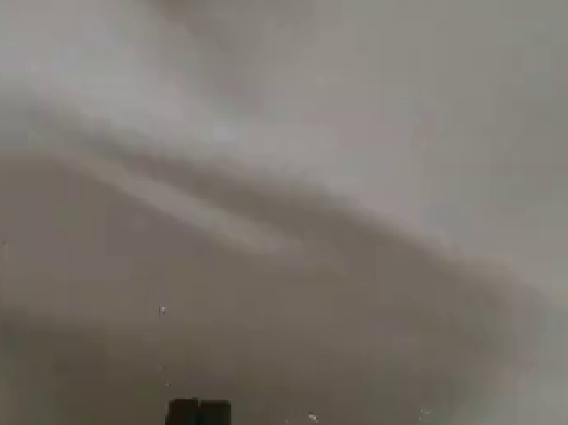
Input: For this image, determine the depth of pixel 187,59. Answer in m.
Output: Roughly 0.192 m from the viewpoint.
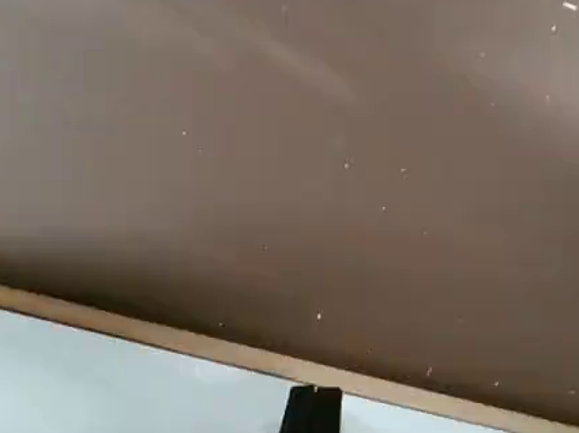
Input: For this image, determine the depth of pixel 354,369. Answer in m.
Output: Roughly 0.233 m from the viewpoint.
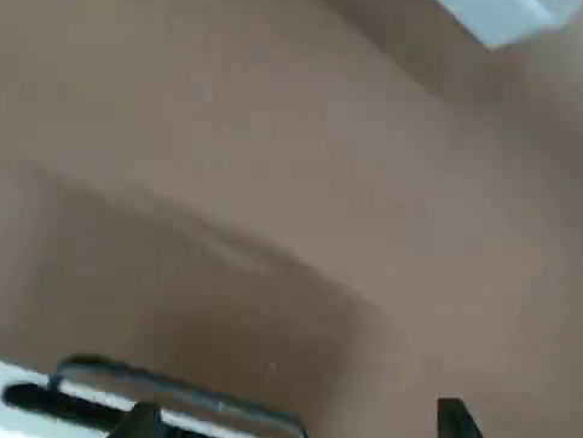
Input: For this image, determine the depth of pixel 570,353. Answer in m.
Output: Roughly 0.495 m from the viewpoint.
